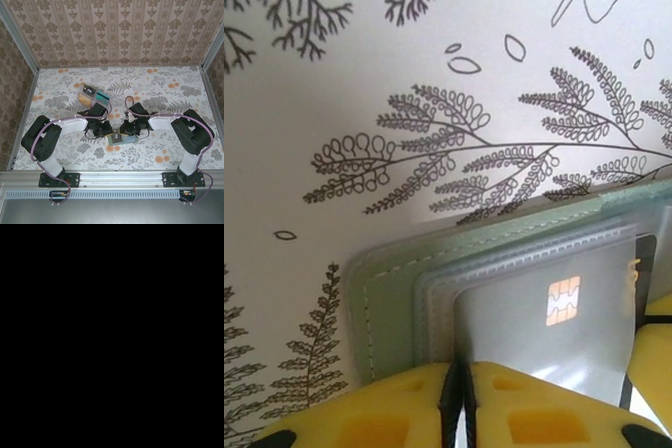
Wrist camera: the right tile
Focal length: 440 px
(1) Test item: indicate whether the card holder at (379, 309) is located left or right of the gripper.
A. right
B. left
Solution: B
